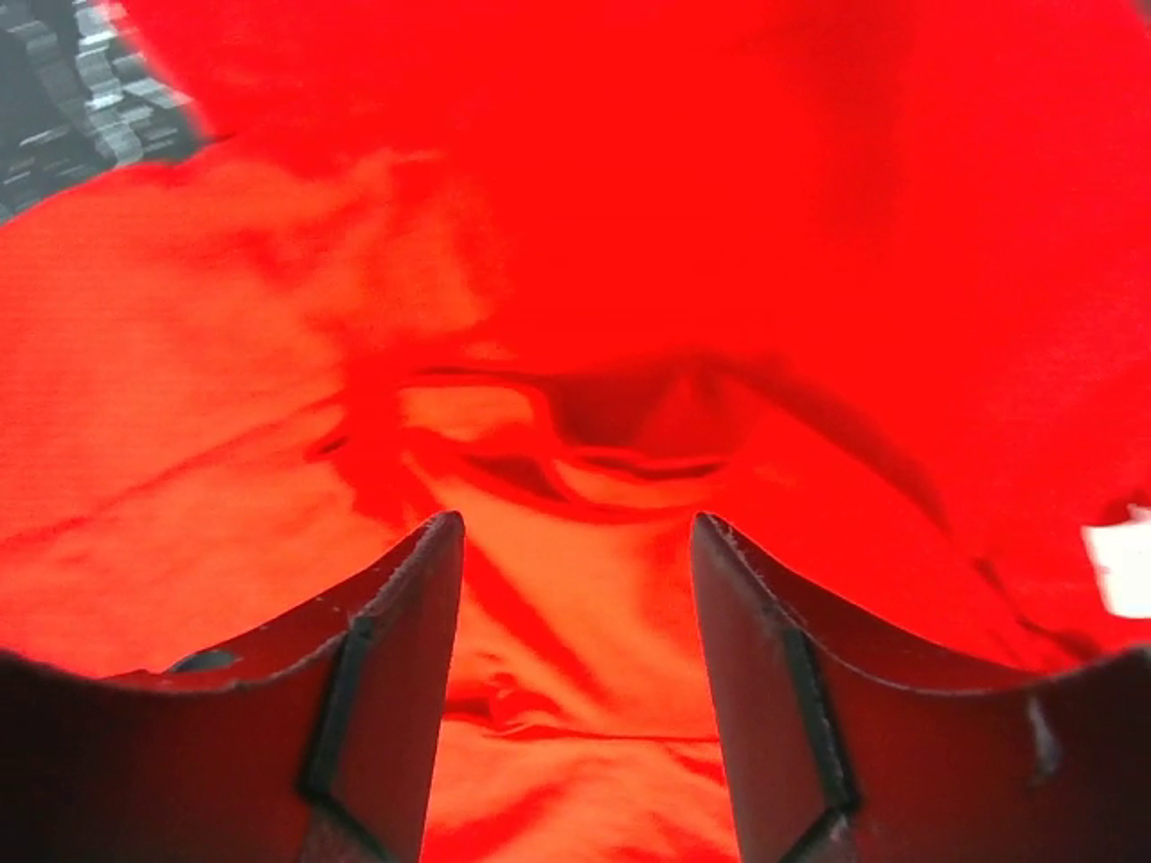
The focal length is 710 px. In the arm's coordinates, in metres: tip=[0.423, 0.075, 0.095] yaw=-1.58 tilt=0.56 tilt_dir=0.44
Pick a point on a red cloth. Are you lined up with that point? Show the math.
Red cloth: pixel (585, 277)
Where the gripper would land: (644, 410)
Error right in the image ≈ -0.018 m
Error up in the image ≈ 0.041 m
Image right, in the arm's axes = (cos(yaw), sin(yaw)) = (cos(-1.58), sin(-1.58)) = (-0.009, -1.000)
Image up, in the arm's axes = (-sin(yaw), cos(yaw)) = (1.000, -0.009)
Move = error right × image right + error up × image up = -0.018 × (-0.009, -1.000) + 0.041 × (1.000, -0.009) = (0.041, 0.018) m
Target = tip + move = (0.423, 0.075) + (0.041, 0.018) = (0.464, 0.093) m
Length of the move = √(0.041² + 0.018²) = 0.045 m
Lined up (within 0.02 m)? 0.045 ≥ 0.02, so no
